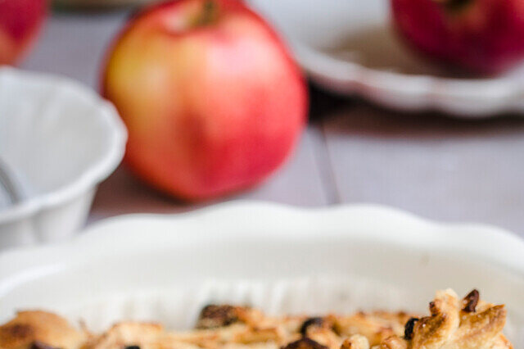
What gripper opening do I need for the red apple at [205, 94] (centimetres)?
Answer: ~8.3 centimetres
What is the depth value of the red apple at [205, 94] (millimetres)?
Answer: ~633 millimetres
